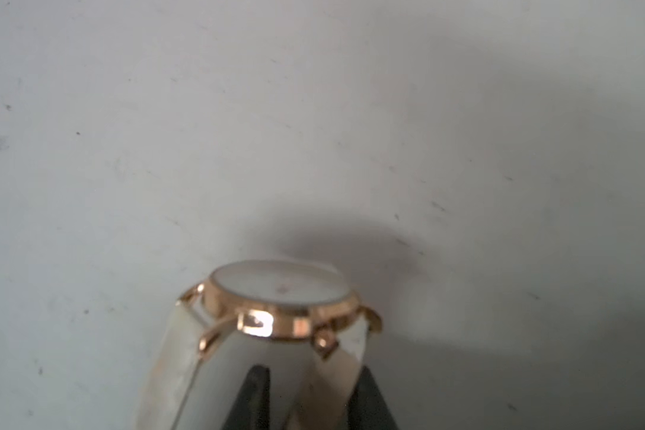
[request] How much should the hand move in the plane at right angles to the fingers to point right at the gold watch at (x=279, y=302)?
[reply] Left: 0.3 in and up: 0.9 in.
[request] Quick one: depth of the gold watch at (x=279, y=302)?
[reply] 3.4 in.
